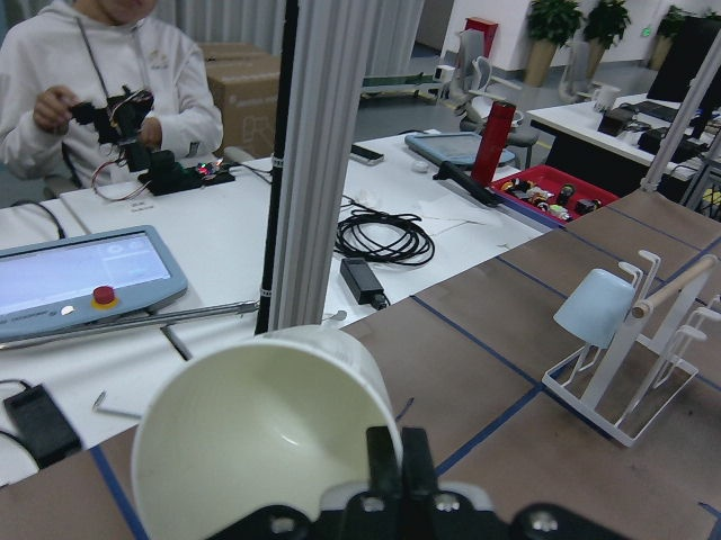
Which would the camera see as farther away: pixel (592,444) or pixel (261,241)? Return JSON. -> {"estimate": "pixel (261,241)"}
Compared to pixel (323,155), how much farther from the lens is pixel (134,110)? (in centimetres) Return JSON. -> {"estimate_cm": 57.6}
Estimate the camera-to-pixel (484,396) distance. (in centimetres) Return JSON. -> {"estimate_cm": 67.4}
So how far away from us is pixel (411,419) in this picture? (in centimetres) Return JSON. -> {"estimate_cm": 62.2}
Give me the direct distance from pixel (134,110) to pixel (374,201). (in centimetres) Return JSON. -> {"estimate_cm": 55.4}
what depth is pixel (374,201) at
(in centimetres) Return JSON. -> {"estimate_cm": 125.4}
